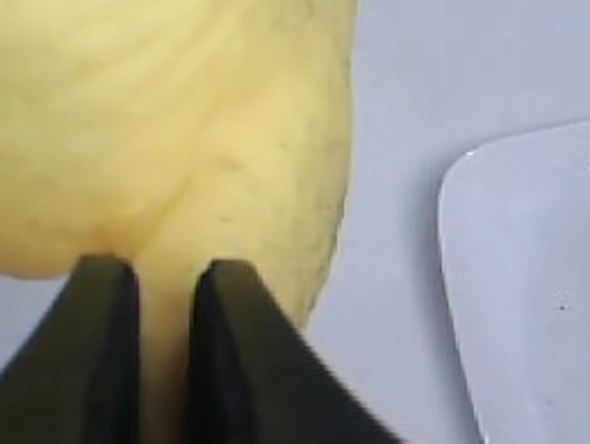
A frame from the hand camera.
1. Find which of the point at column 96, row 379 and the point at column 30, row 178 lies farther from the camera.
The point at column 30, row 178.
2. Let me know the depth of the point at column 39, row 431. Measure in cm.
8.0cm.
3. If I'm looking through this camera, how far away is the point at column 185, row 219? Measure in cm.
12.3cm.
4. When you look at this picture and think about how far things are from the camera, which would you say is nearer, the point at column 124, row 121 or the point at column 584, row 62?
The point at column 124, row 121.
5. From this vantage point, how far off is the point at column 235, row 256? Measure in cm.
12.2cm.
